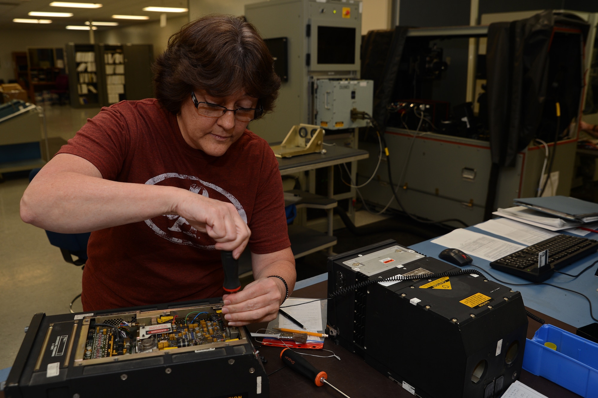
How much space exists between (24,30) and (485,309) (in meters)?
14.1

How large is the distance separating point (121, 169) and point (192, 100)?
0.26 metres

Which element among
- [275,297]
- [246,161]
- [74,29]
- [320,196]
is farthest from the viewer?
[74,29]

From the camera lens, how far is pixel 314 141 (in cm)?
292

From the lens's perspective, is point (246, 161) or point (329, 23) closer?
point (246, 161)

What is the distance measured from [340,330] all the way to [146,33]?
402 inches

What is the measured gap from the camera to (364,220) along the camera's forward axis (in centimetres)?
417

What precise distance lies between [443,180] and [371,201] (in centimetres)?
86

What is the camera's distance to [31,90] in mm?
11578

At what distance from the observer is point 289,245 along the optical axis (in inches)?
47.6

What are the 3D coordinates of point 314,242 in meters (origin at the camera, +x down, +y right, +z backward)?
(0.28, 0.10, -2.74)

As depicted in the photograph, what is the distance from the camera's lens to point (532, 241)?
5.48 feet

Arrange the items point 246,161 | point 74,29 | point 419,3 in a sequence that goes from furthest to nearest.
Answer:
point 74,29
point 419,3
point 246,161

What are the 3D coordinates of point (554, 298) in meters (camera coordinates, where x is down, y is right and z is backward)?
(0.29, 0.75, -1.28)

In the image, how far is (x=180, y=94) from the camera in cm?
99

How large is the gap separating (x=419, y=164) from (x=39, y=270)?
123 inches

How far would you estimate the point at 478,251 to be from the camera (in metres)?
1.59

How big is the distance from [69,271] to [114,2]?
5.76 meters

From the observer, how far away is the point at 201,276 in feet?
3.79

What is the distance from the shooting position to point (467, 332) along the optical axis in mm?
754

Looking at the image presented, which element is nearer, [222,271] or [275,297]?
[275,297]

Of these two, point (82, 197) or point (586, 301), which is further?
point (586, 301)

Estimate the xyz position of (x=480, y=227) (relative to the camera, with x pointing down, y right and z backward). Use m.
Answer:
(0.12, 0.77, -1.84)
